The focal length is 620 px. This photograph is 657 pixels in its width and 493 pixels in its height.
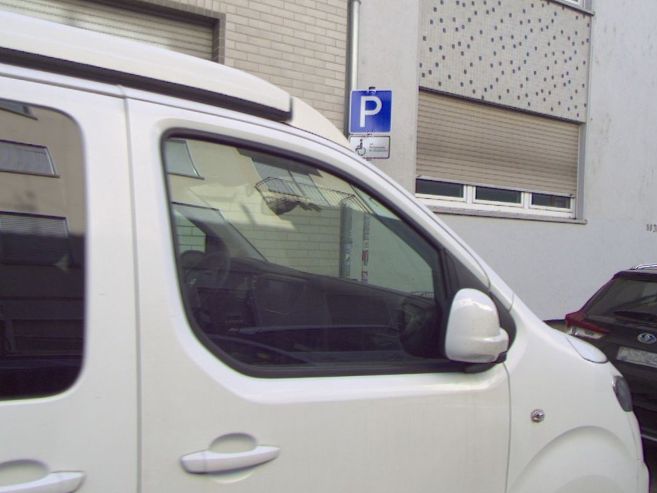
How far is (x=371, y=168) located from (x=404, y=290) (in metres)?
0.35

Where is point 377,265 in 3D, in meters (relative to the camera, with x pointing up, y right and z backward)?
(-0.05, 0.13, -1.73)

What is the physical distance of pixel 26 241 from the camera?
1157mm

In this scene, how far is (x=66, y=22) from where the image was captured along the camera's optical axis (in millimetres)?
1164

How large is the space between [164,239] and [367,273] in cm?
61

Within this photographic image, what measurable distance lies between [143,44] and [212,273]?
532mm

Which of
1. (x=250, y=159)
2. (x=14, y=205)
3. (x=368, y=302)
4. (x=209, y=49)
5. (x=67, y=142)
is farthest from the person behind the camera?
(x=368, y=302)

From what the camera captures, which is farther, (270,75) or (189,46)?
(270,75)

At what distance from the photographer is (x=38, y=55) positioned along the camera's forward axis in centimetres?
107

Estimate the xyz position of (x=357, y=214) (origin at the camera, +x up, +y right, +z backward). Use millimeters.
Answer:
(84, 77, -1706)

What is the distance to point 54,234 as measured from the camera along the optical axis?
1193 millimetres

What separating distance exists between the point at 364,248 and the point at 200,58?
0.65 meters

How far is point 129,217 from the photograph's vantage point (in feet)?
3.58

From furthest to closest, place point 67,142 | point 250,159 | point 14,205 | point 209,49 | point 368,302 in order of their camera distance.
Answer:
point 368,302
point 250,159
point 209,49
point 67,142
point 14,205

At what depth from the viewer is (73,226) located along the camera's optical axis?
1.04 m

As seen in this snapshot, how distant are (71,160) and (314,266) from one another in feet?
2.09

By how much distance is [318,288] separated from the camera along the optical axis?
5.13 ft

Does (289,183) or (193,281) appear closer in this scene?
(193,281)

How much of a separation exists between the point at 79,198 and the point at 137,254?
136 mm

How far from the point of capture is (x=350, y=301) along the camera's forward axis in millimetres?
1688

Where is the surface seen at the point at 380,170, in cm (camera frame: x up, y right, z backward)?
(21, 15, -179)

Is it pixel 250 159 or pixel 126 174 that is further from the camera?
pixel 250 159

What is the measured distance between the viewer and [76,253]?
1231 millimetres
